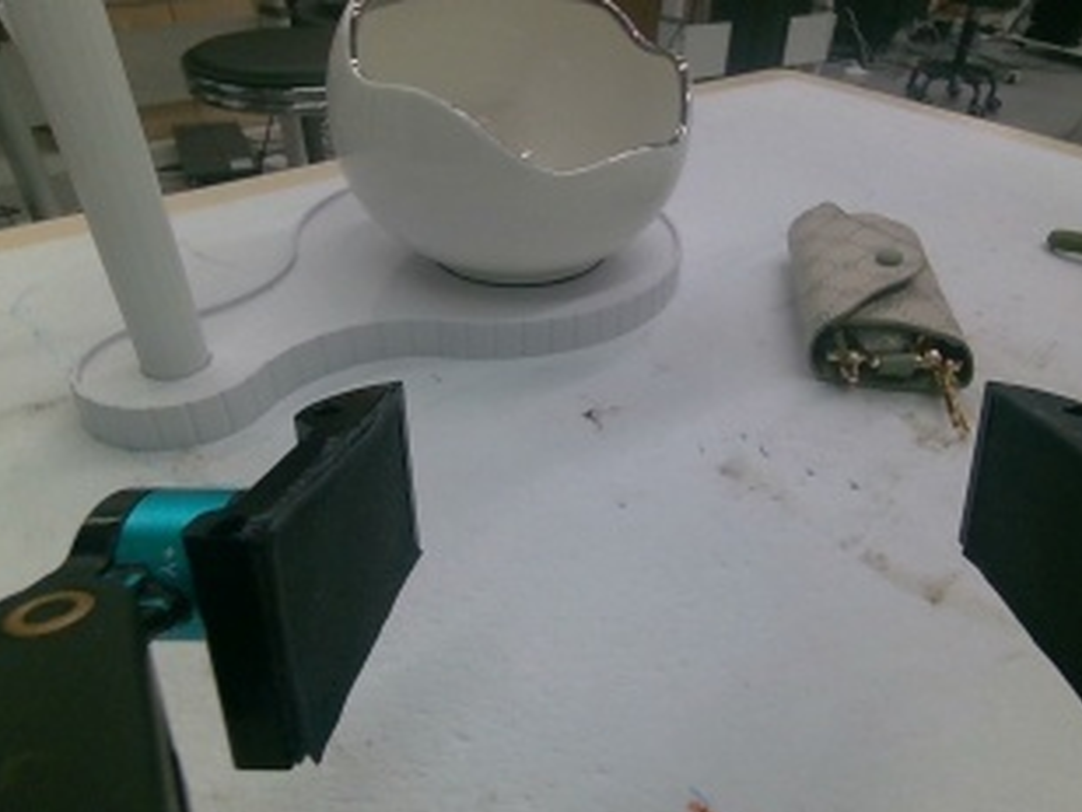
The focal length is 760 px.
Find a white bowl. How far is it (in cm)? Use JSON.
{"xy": [512, 103], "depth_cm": 34.5}
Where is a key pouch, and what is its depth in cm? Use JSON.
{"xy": [877, 323], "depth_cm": 27.4}
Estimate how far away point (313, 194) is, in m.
0.391
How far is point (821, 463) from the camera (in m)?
0.246
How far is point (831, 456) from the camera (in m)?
0.250
